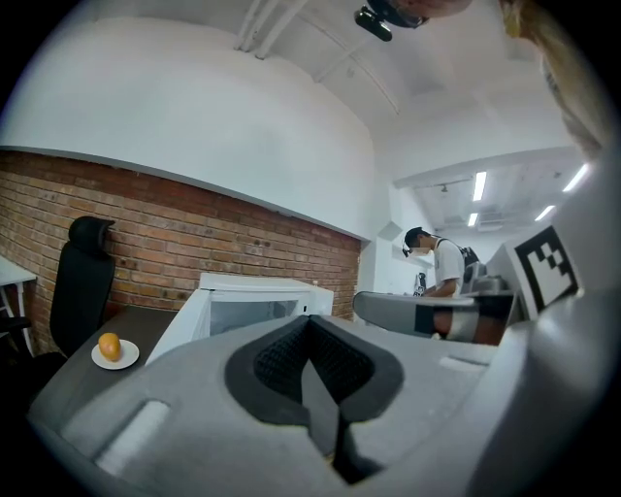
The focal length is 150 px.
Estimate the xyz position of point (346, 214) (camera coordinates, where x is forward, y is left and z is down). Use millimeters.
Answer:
(1245, -320, -284)

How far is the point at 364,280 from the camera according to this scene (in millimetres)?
1485

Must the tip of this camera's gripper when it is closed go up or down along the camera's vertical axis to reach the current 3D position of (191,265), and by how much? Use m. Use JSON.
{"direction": "down", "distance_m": 0.049}

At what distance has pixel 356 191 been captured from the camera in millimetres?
1357

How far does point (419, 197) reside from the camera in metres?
3.225

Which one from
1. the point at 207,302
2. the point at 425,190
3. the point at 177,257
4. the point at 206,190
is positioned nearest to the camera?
the point at 207,302

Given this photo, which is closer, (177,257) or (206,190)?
(177,257)

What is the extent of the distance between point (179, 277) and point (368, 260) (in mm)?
1570

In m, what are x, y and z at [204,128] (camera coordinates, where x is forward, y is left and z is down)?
(0.560, 0.576, -0.642)

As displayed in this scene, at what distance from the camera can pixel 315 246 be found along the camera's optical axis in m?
1.192

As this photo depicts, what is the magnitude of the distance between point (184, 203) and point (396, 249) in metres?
2.370

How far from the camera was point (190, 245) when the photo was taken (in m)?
0.656

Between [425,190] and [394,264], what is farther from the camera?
[425,190]

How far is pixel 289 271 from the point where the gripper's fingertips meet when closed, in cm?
94.4

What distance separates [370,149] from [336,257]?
1541mm

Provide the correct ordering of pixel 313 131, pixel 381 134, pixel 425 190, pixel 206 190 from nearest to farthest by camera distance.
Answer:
1. pixel 206 190
2. pixel 313 131
3. pixel 381 134
4. pixel 425 190

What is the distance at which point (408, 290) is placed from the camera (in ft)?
8.936

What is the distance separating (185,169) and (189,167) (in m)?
0.021

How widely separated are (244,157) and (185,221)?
1.565 feet

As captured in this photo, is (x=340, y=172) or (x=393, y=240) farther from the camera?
(x=393, y=240)

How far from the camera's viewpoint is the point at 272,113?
32.00 inches

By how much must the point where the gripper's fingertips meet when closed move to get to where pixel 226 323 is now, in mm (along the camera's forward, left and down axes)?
(424, 366, 278)

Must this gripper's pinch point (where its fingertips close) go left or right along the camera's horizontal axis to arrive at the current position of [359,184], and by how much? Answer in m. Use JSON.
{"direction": "right", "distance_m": 0.497}

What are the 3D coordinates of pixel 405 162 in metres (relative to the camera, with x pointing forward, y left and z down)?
(1.410, -1.115, -0.989)

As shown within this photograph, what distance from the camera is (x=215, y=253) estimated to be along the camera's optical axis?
0.739 meters

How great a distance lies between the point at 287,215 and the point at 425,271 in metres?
4.598

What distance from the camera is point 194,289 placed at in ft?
2.147
